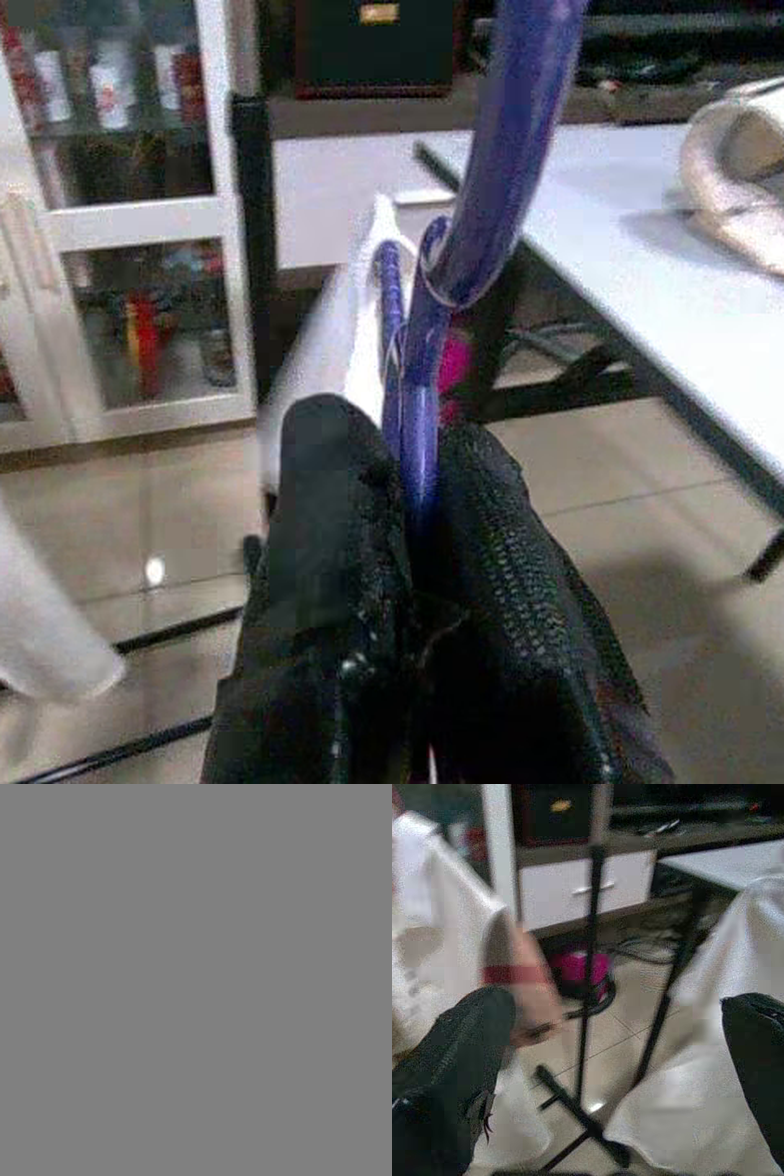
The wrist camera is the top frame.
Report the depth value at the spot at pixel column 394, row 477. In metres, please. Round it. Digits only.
0.07
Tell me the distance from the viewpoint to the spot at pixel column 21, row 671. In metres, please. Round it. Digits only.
0.52
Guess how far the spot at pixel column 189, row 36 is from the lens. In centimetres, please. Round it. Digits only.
83
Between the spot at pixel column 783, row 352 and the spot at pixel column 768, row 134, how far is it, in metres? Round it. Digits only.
0.14
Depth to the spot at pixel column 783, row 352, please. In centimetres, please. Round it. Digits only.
30
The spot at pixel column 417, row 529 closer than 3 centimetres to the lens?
no
